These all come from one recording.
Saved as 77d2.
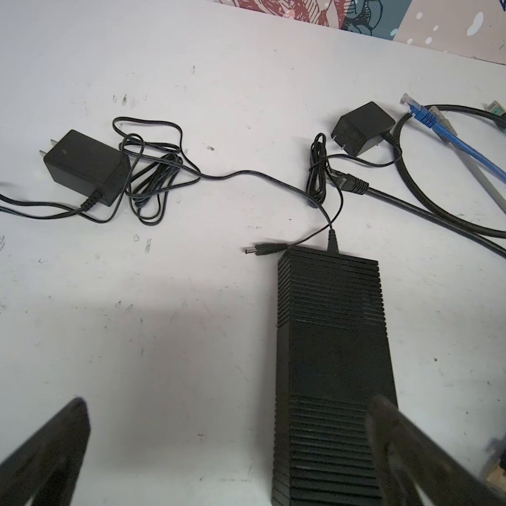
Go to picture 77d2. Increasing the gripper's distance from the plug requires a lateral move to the right.
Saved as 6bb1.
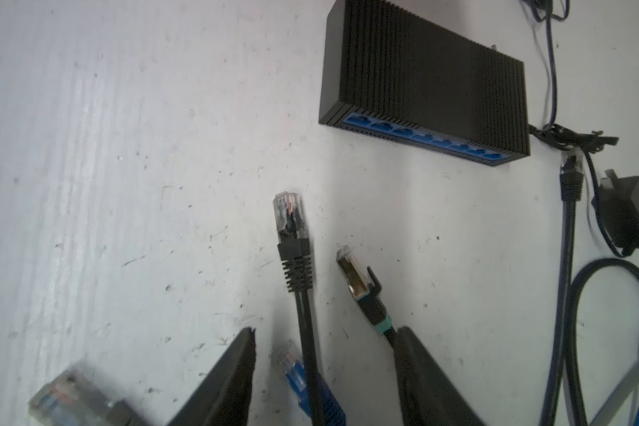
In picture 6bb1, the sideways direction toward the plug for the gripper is right.
